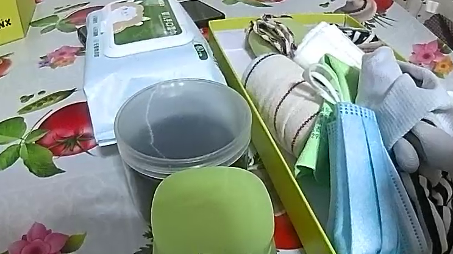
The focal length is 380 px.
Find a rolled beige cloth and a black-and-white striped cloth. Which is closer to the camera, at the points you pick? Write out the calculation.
Rolled beige cloth: at (279, 92), depth ~ 22.7 cm
Black-and-white striped cloth: at (441, 208), depth ~ 18.7 cm
Depths: 18.7 < 22.7
Closer: black-and-white striped cloth
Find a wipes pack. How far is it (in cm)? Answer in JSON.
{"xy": [139, 44], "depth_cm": 23.1}
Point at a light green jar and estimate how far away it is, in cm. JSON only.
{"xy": [213, 226], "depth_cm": 13.8}
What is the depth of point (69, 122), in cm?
26.8
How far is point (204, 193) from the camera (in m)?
0.148
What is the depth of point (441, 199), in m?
0.196
